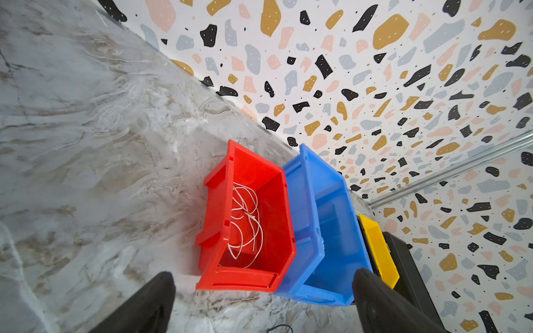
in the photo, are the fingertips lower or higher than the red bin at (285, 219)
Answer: Lower.
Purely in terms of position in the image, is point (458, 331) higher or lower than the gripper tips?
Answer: Lower.
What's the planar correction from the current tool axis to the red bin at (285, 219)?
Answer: 1.3in right / 4.0in down.
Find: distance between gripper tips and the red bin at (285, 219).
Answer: 7.7in.
